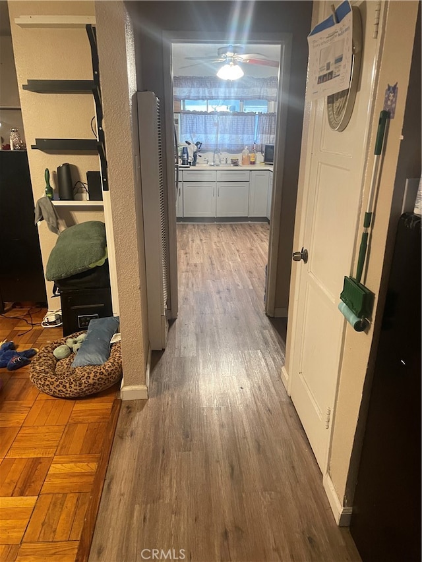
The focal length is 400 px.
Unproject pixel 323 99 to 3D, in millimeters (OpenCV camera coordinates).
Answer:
(476, -768, 1674)

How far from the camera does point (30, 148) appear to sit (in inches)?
113

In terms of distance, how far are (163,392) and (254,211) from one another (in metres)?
4.55

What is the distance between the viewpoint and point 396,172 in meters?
1.12

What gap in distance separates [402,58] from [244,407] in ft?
5.79

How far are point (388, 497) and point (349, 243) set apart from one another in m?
0.82

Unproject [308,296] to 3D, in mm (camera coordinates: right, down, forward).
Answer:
(479, 77, 1934)

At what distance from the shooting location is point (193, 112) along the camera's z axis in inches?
260

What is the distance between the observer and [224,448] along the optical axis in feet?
6.33

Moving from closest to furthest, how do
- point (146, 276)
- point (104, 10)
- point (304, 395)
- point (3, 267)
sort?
1. point (104, 10)
2. point (304, 395)
3. point (146, 276)
4. point (3, 267)

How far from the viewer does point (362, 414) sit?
4.50 ft

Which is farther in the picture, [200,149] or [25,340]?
[200,149]

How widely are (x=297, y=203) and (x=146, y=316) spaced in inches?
45.8

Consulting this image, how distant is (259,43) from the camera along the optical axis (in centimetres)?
271

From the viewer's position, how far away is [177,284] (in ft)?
10.5

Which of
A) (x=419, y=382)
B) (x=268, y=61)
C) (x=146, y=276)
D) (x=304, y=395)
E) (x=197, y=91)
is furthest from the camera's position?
(x=197, y=91)

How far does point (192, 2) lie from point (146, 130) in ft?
3.50

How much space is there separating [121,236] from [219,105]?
540 centimetres

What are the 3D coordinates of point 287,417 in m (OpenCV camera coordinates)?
(0.41, 0.74, 2.13)

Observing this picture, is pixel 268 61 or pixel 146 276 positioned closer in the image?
pixel 146 276

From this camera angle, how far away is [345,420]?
58.7 inches

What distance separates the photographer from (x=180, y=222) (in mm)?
6453

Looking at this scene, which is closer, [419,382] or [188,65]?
[419,382]
